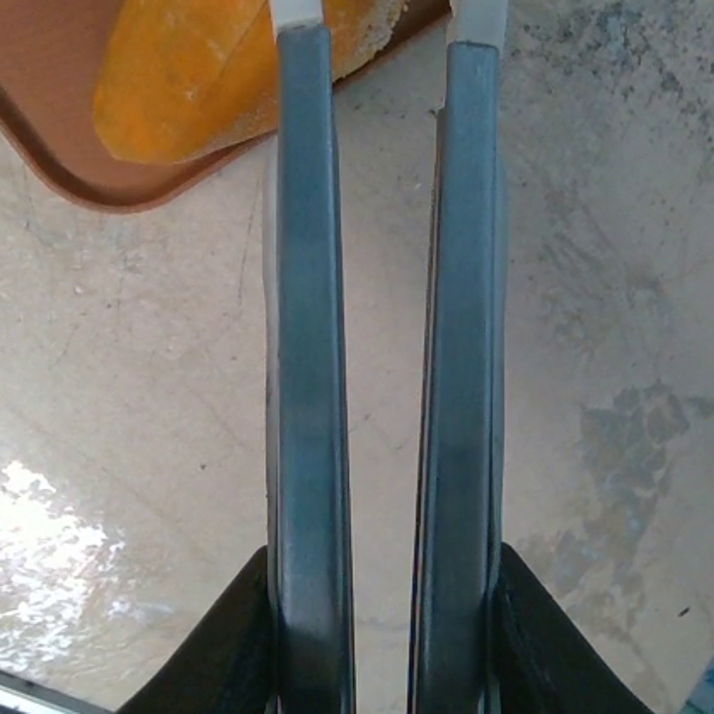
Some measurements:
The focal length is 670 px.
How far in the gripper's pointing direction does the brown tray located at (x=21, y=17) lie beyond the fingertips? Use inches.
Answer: 7.4 inches.
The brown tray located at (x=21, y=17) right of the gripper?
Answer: No.
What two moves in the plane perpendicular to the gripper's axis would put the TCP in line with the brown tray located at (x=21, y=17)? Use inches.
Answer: Left 5.1 inches, up 2.7 inches.
